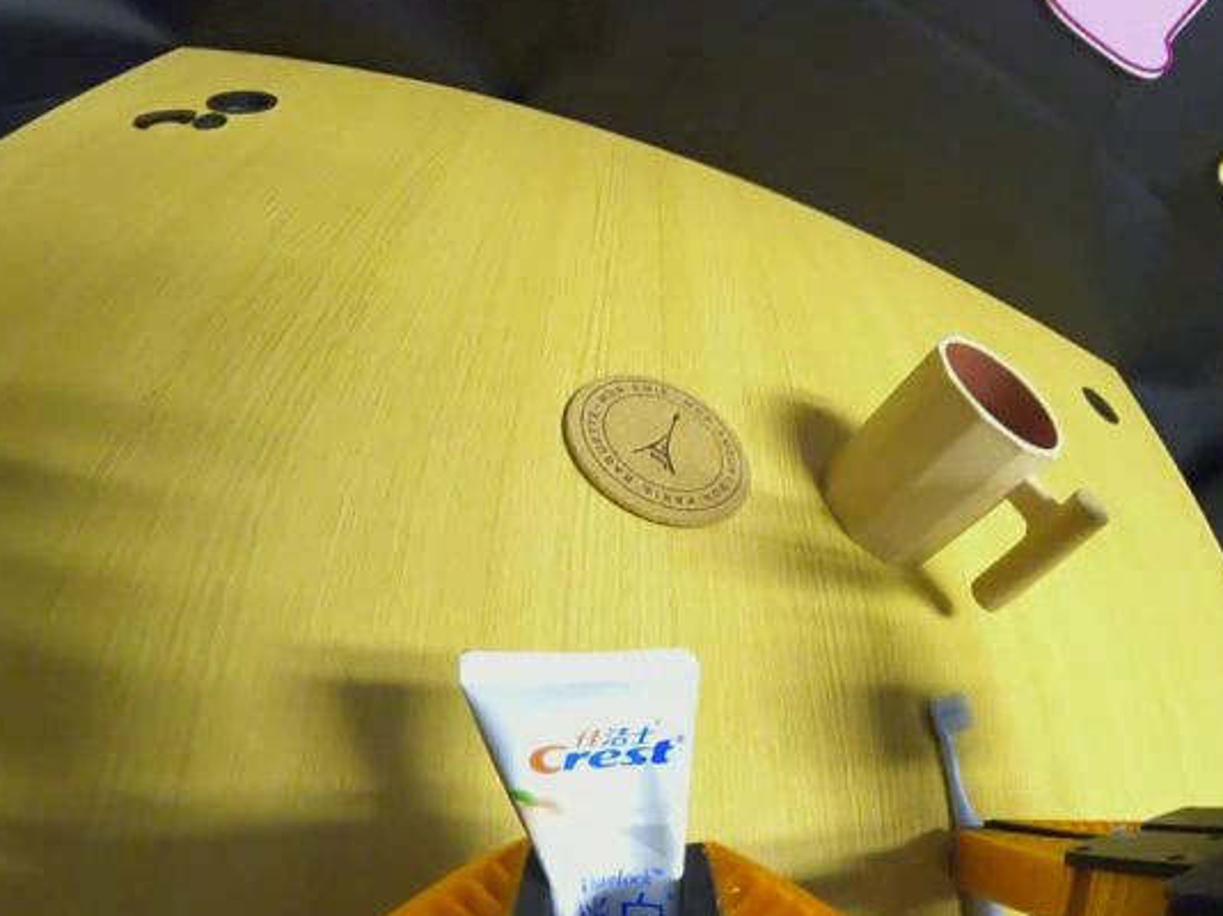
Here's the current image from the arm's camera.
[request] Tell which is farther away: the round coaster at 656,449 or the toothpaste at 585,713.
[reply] the round coaster
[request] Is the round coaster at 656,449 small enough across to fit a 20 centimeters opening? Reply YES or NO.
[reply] YES
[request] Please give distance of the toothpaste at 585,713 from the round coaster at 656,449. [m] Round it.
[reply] 0.21 meters
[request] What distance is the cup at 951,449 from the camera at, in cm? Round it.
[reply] 28 centimeters
